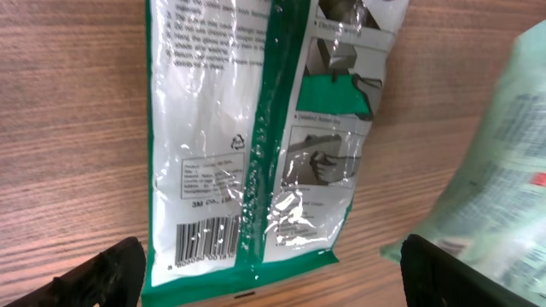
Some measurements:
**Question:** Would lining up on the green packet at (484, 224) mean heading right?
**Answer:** Yes.

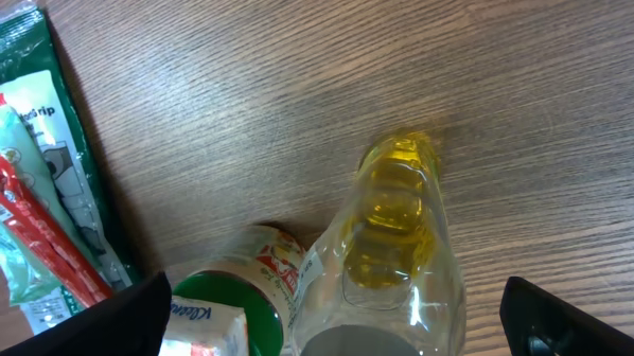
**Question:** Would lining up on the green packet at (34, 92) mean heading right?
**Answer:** No.

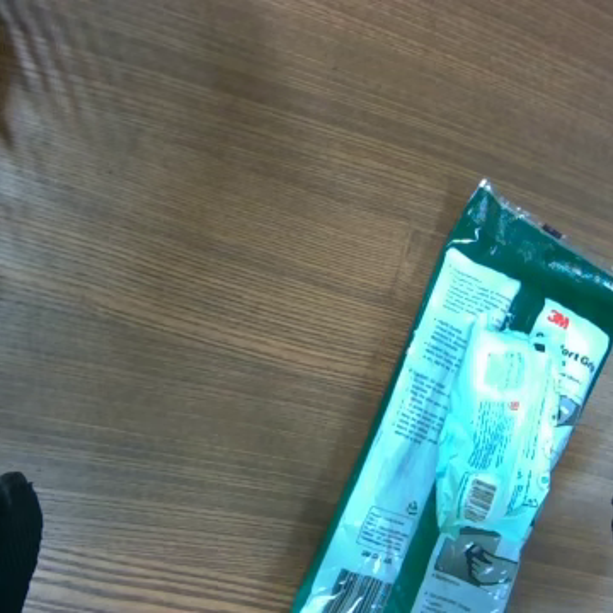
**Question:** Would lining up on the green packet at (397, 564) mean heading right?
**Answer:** Yes.

